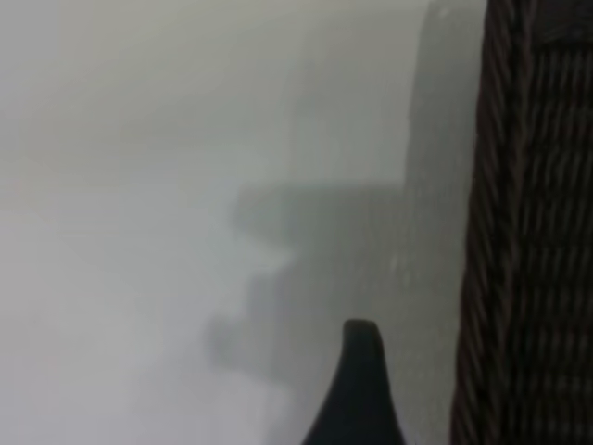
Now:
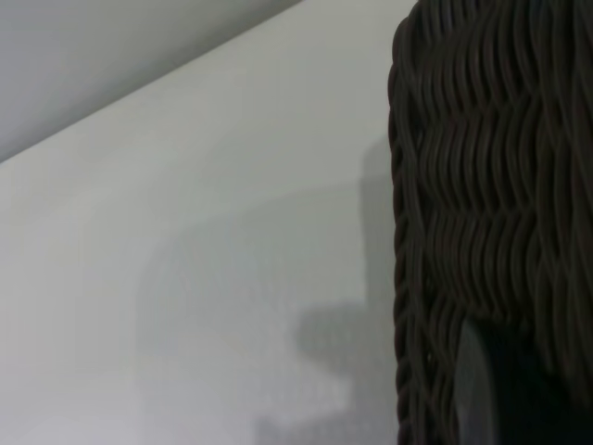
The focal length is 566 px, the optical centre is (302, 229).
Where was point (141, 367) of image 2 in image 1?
[164, 89]
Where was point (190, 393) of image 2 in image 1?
[211, 119]
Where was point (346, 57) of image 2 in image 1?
out of view
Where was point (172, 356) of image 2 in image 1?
[196, 83]
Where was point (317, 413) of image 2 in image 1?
[329, 152]
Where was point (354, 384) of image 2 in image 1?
[368, 131]
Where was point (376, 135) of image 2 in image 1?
out of view
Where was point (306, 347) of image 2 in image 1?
[327, 92]
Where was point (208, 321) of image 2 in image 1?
[235, 54]
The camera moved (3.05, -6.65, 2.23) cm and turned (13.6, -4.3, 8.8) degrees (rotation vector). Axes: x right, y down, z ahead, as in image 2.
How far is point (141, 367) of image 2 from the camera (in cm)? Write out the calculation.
Match in image 1: (164, 89)
Lens distortion: small
With the camera's turn undone = (164, 89) rotated by (-13.6, 4.3, -8.8) degrees = (202, 245)
Parallax in y = 245 - 367 = -122 px
Pixels from centre = 245 - 229 = 16 px
Depth = (focal length × move down - pixels from centre × move ahead) / parallax = (566 × (-6.65) - 16 × 2.23) / (-122) = (-3763.9 - 35.68) / (-122) = -3799.58 / (-122) = 31.1 cm
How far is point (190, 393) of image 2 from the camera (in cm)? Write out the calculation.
Match in image 1: (211, 119)
Lens distortion: small
With the camera's turn undone = (211, 119) rotated by (-13.6, 4.3, -8.8) degrees = (250, 266)
Parallax in y = 266 - 393 = -127 px
Pixels from centre = 266 - 229 = 37 px
Depth = (focal length × move down - pixels from centre × move ahead) / parallax = (566 × (-6.65) - 37 × 2.23) / (-127) = (-3763.9 - 82.51) / (-127) = -3846.41 / (-127) = 30.3 cm
